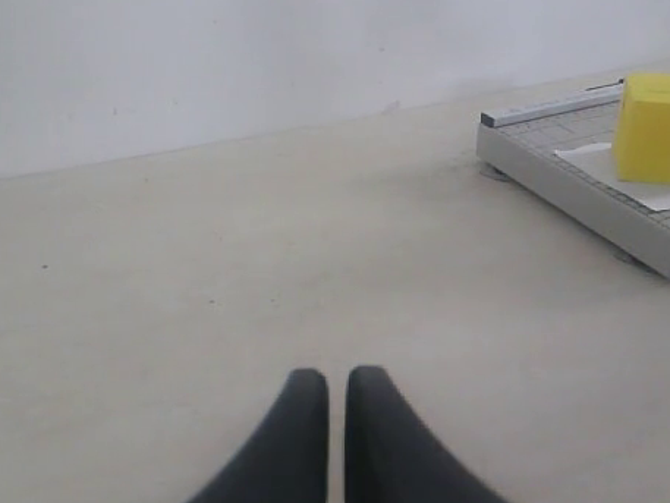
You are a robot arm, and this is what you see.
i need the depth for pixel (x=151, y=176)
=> ~0.62 m.
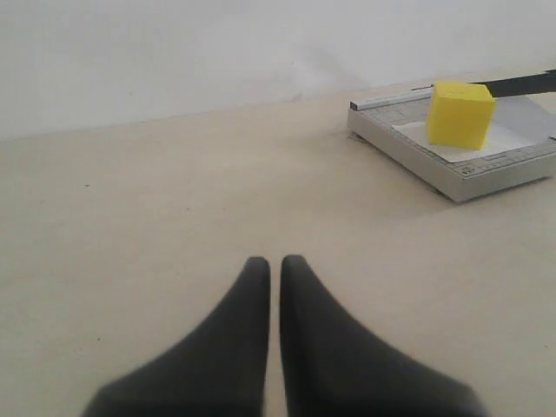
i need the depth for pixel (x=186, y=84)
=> ~0.66 m.
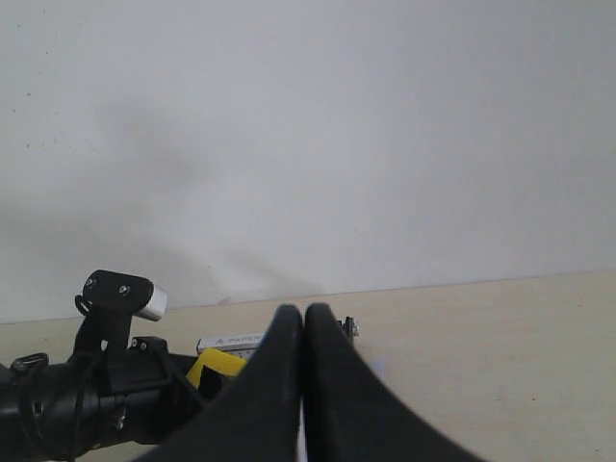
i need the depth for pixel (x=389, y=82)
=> ~0.58 m.
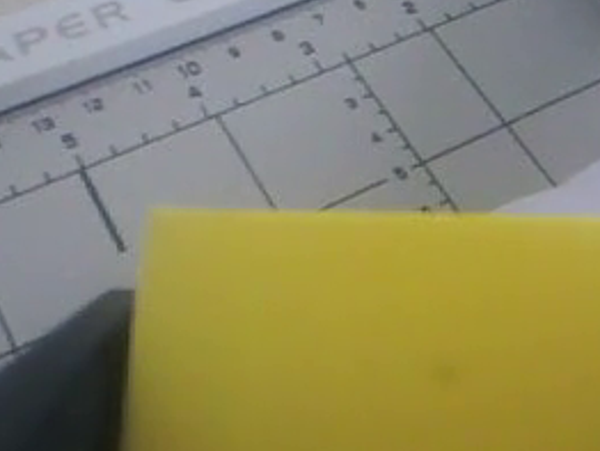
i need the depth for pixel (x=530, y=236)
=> ~0.10 m.
